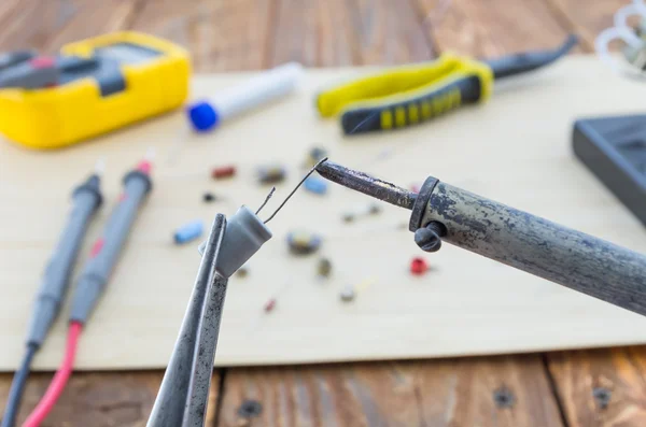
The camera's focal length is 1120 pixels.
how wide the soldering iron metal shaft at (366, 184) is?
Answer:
0.6 centimeters wide.
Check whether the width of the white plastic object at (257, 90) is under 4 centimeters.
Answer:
yes
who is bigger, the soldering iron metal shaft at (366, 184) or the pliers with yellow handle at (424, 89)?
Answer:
bigger is the pliers with yellow handle
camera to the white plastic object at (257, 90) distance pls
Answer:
That's 68.4 centimeters.
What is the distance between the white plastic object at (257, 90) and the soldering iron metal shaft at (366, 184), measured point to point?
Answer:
34.5 centimeters or so.
